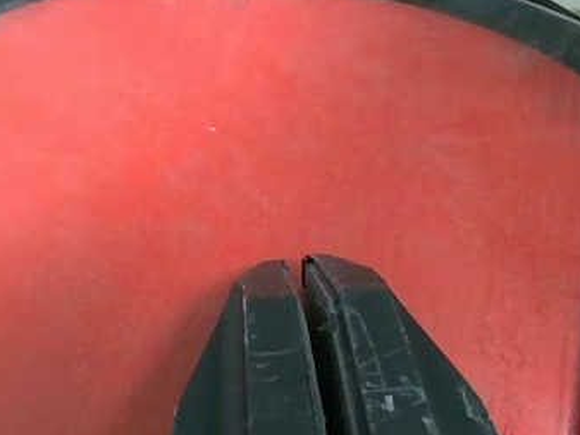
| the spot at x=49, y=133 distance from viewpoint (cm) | 11.7 |
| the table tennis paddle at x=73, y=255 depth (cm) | 10.6 |
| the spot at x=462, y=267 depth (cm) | 11.1 |
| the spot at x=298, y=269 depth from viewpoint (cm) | 10.9 |
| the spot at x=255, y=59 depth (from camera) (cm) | 13.2 |
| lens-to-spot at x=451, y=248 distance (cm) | 11.3 |
